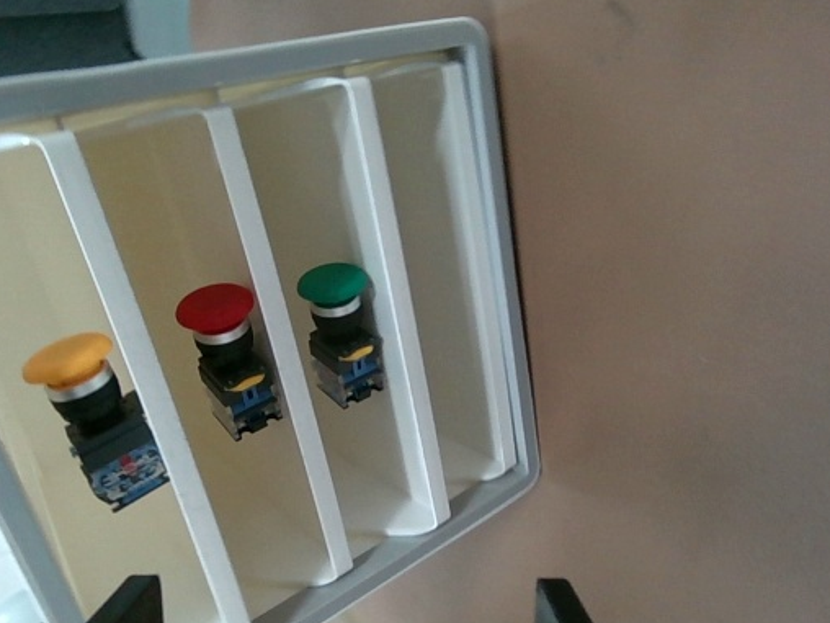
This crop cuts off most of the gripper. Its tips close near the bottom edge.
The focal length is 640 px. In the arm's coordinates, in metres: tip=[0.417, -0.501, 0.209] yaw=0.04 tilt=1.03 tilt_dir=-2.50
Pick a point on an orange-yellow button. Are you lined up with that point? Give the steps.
Orange-yellow button: at (74, 358)
Where the gripper would land if lowered straight down: (767, 345)
Offset right in the picture: about -0.176 m
Offset up in the picture: about -0.001 m
Picture right, in the arm's axes = (cos(yaw), sin(yaw)) = (cos(0.04), sin(0.04)) = (0.999, 0.040)
Picture up, in the arm's axes = (-sin(yaw), cos(yaw)) = (-0.040, 0.999)
Move = offset right * picture right + offset up * picture up = -0.176 * (0.999, 0.040) + (-0.001) * (-0.040, 0.999) = (-0.176, -0.008) m
New position = tip + move = (0.417, -0.501) + (-0.176, -0.008) = (0.241, -0.509) m
Distance to move = sqrt((-0.176)^2 + (-0.008)^2) = 0.176 m
Lined up (within 0.02 m)? 0.176 >= 0.02, so no
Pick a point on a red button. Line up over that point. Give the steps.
Red button: at (211, 309)
Where the gripper would land if lowered straight down: (767, 345)
Offset right in the picture: about -0.184 m
Offset up in the picture: about -0.003 m
Picture right, in the arm's axes = (cos(yaw), sin(yaw)) = (cos(0.04), sin(0.04)) = (0.999, 0.040)
Picture up, in the arm's axes = (-sin(yaw), cos(yaw)) = (-0.040, 0.999)
Move = offset right * picture right + offset up * picture up = -0.184 * (0.999, 0.040) + (-0.003) * (-0.040, 0.999) = (-0.184, -0.010) m
New position = tip + move = (0.417, -0.501) + (-0.184, -0.010) = (0.233, -0.511) m
Distance to move = sqrt((-0.184)^2 + (-0.010)^2) = 0.184 m
Lined up before moving (within 0.02 m)? 0.184 >= 0.02, so no
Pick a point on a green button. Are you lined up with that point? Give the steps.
Green button: at (327, 285)
Where the gripper would land if lowered straight down: (767, 345)
Offset right in the picture: about -0.184 m
Offset up in the picture: about -0.010 m, ignoring height (the point only appears above the landing spot because of the viewpoint)
Picture right, in the arm's axes = (cos(yaw), sin(yaw)) = (cos(0.04), sin(0.04)) = (0.999, 0.040)
Picture up, in the arm's axes = (-sin(yaw), cos(yaw)) = (-0.040, 0.999)
Move = offset right * picture right + offset up * picture up = -0.184 * (0.999, 0.040) + (-0.010) * (-0.040, 0.999) = (-0.183, -0.017) m
New position = tip + move = (0.417, -0.501) + (-0.183, -0.017) = (0.234, -0.518) m
Distance to move = sqrt((-0.183)^2 + (-0.017)^2) = 0.184 m
Lined up (within 0.02 m)? 0.184 >= 0.02, so no
